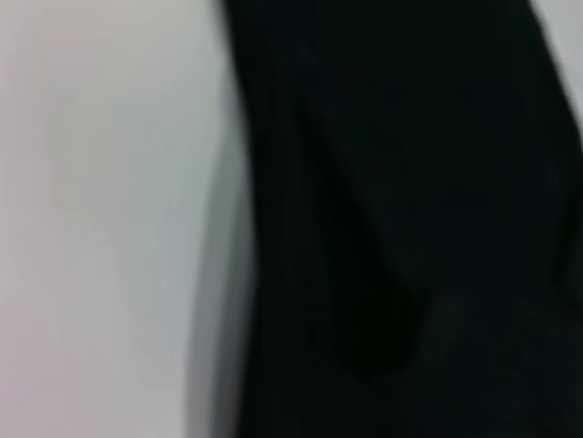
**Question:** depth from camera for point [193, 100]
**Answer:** It's roughly 10.3 inches from the lens.

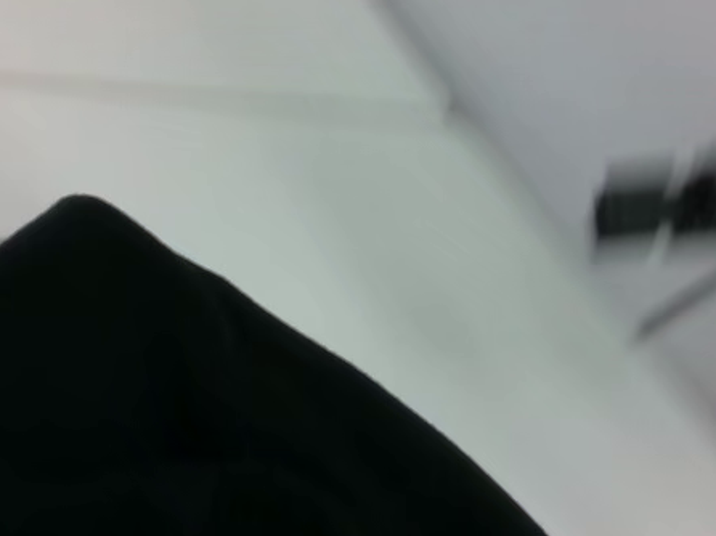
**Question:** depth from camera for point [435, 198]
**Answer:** It's roughly 23.4 inches from the lens.

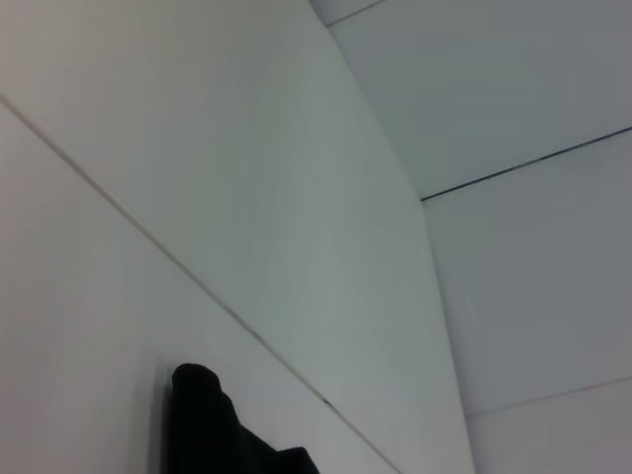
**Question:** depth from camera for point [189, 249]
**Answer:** It's roughly 16.2 inches from the lens.

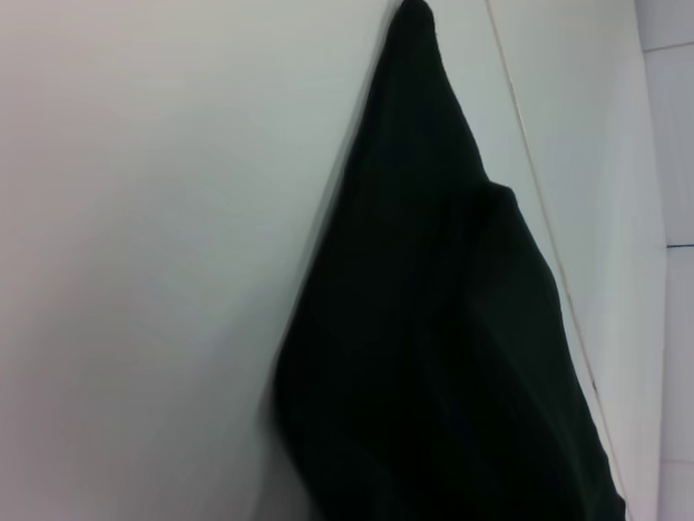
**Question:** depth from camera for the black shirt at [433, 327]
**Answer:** It's roughly 8.7 inches from the lens.

